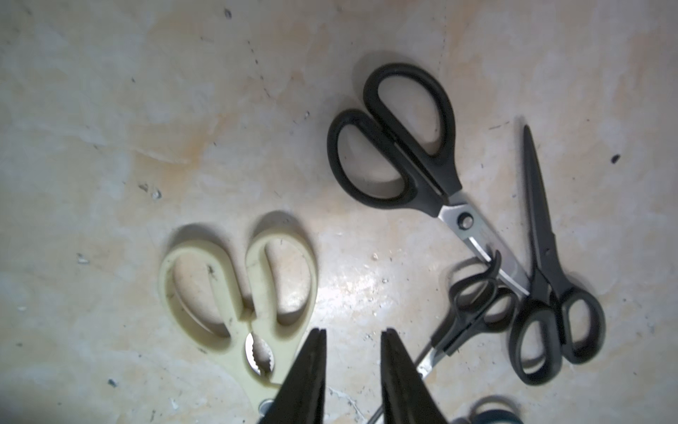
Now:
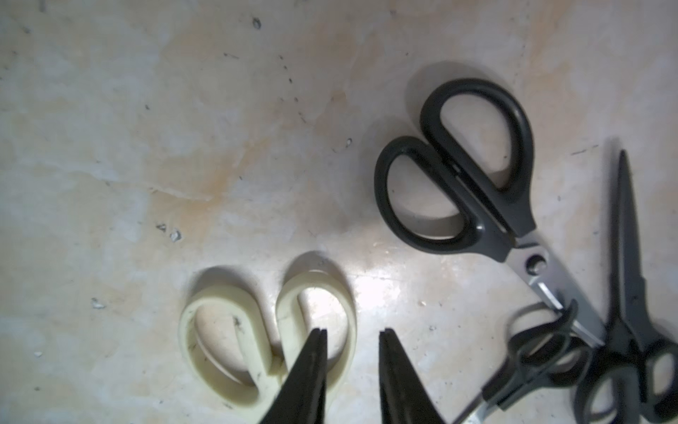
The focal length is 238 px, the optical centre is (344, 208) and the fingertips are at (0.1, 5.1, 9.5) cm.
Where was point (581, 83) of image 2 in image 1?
[492, 70]
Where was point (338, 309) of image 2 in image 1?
[302, 263]
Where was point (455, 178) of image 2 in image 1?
[393, 145]
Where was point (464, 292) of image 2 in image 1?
[410, 248]
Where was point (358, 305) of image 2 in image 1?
[319, 259]
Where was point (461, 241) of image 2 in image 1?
[402, 199]
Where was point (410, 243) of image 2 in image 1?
[361, 201]
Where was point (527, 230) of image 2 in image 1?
[455, 190]
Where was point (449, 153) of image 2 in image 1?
[387, 124]
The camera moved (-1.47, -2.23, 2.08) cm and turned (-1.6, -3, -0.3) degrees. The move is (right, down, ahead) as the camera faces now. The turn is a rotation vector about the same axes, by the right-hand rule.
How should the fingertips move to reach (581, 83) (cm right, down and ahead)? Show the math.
Same point in image 1: (492, 70)
Lens distortion: small
Corrected for the turn = (492, 70) rotated by (1.6, 3, 0.3) degrees = (513, 57)
Shift in x = 513 − 581 = -68 px
Pixels from centre = 513 − 344 = 169 px
Depth = (focal length × move right − pixels from centre × move ahead) ÷ shift = (238 × (-1.47) − 169 × 2.08) ÷ (-68) = (-349.86 − 351.52) ÷ (-68) = -701.38 ÷ (-68) = 10.3 cm
Right of the camera ≈ 10.3 cm
Down from the camera ≈ -5.1 cm
From the fingertips = (right, down, depth) − fingertips = (10.3, -5.1, 10.3) − (0.1, 5.1, 9.5) = (10.2, -10.2, 0.8) cm
Between the fingers? no
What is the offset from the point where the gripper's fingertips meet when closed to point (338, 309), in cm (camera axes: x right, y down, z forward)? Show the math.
Same point in image 1: (302, 263)
Lens distortion: small
Corrected for the turn = (302, 263) rotated by (1.6, 3, 0.3) degrees = (315, 255)
Shift in y = 255 − 309 = -54 px
Pixels from centre = 255 − 208 = 47 px
Depth = (focal length × move down − pixels from centre × move ahead) ÷ shift = (238 × (-2.23) − 47 × 2.08) ÷ (-54) = (-530.74 − 97.76) ÷ (-54) = -628.5 ÷ (-54) = 11.6 cm
Right of the camera ≈ -0.3 cm
Down from the camera ≈ 4.6 cm
From the fingertips = (right, down, depth) − fingertips = (-0.3, 4.6, 11.6) − (0.1, 5.1, 9.5) = (-0.4, -0.5, 2.1) cm
Between the fingers? no
